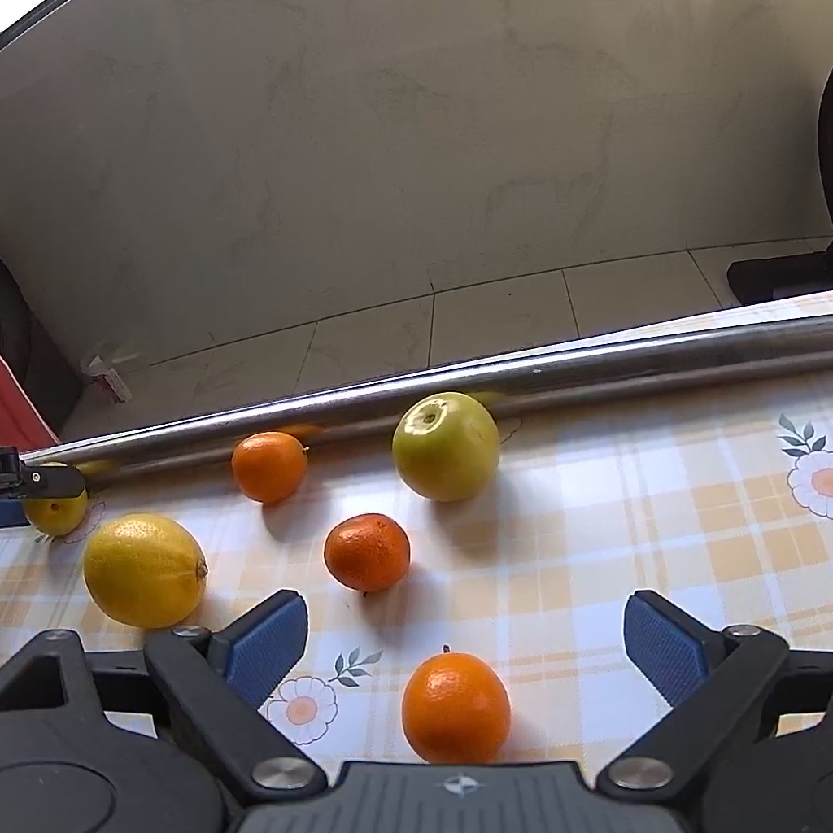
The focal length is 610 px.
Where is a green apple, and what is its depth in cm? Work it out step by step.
Pixel: (445, 442)
Endpoints: (409, 486), (486, 409)
Span in pixels = √((486 − 409)² + (486 − 409)²) = 109 px
Real span ≈ 4.7 cm
Distance = focal length × real span / span in pixels = 610 × 4.7 / 109 = 26.3 cm
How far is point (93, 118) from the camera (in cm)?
102.4
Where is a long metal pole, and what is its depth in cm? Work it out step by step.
Pixel: (516, 384)
Endpoints: (566, 350), (574, 403)
Span in pixels = √((574 − 566)² + (403 − 350)²) = 54 px
Real span ≈ 2.6 cm
Distance = focal length × real span / span in pixels = 610 × 2.6 / 54 = 29.4 cm
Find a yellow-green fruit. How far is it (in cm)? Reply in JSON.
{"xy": [146, 571], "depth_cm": 23.5}
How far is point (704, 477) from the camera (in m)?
0.249
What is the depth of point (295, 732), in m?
0.213
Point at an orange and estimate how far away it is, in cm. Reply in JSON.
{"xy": [454, 699], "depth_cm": 17.6}
